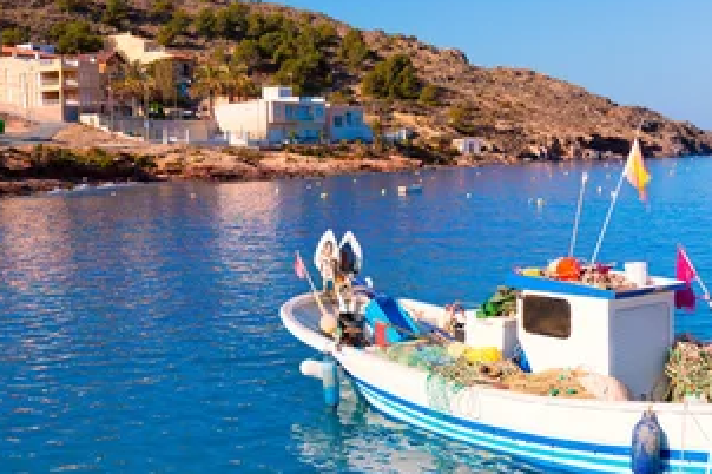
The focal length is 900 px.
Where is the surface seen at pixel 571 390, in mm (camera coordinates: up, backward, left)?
(-2540, -15181, -3553)

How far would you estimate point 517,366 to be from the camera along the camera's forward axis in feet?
55.5

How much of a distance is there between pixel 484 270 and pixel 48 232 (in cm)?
2473

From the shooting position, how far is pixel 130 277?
34915 mm

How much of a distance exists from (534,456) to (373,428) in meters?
3.64

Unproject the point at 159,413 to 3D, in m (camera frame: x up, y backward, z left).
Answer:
(-3.64, -18.28, 4.06)

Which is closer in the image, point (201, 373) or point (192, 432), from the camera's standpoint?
point (192, 432)

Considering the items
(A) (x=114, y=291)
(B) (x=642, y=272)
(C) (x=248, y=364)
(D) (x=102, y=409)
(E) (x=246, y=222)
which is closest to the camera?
(B) (x=642, y=272)

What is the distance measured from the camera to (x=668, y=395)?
1548cm

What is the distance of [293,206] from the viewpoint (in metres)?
65.3

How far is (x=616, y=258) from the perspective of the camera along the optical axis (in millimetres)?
41534

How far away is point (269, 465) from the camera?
15558 millimetres

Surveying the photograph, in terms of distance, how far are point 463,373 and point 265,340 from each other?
363 inches

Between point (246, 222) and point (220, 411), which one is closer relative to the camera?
point (220, 411)

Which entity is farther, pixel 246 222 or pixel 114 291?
pixel 246 222

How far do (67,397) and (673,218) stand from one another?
50408 millimetres

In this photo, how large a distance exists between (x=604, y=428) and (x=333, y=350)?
6.75 meters

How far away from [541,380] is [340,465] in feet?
12.4

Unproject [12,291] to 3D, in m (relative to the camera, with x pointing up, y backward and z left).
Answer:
(-1.96, -31.58, 12.34)

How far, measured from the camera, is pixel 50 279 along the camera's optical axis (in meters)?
34.1

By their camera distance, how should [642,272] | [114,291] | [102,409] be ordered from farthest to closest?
[114,291], [102,409], [642,272]

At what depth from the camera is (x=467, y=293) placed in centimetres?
3155

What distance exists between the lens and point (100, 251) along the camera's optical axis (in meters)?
41.6
